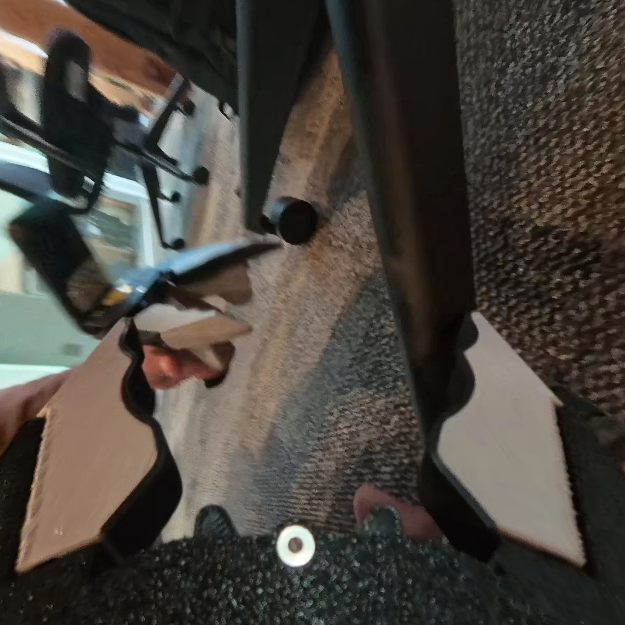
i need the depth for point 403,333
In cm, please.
approximately 15.0 cm
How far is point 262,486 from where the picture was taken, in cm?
approximately 52.0 cm
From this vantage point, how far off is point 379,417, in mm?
approximately 321 mm
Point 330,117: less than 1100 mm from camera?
yep
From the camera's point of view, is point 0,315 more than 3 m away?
nope
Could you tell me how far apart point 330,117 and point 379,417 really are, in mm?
approximately 409 mm
